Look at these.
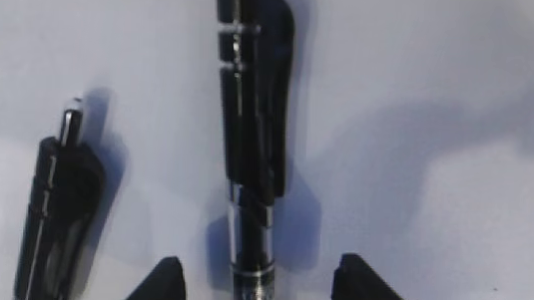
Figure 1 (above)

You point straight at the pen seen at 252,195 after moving 0.1 cm left and 2.1 cm up.
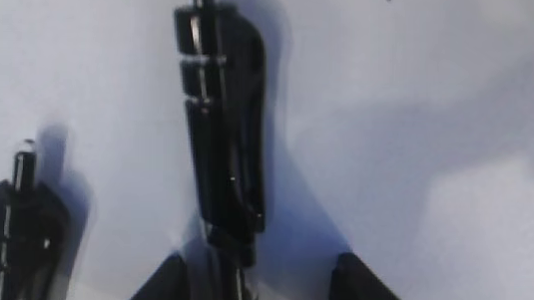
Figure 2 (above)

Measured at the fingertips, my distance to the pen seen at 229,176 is 3.4 cm.
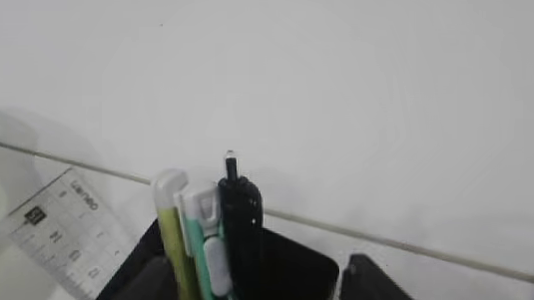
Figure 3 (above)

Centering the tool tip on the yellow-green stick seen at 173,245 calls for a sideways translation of 3.1 cm left.
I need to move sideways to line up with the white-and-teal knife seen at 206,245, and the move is 1.8 cm left.
